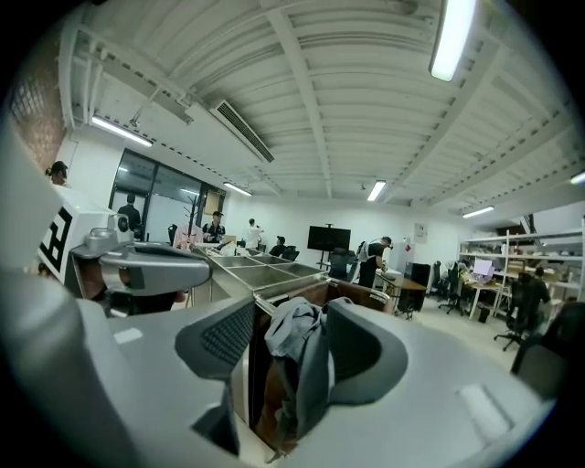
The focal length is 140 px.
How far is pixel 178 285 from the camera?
0.283 ft

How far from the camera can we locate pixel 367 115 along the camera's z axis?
1.649 meters

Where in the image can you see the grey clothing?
[297,334]

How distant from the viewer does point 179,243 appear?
8.251ft

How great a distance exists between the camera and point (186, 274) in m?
0.091

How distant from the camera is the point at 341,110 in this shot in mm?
1685

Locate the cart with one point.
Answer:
(352,295)

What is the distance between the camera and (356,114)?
1703mm
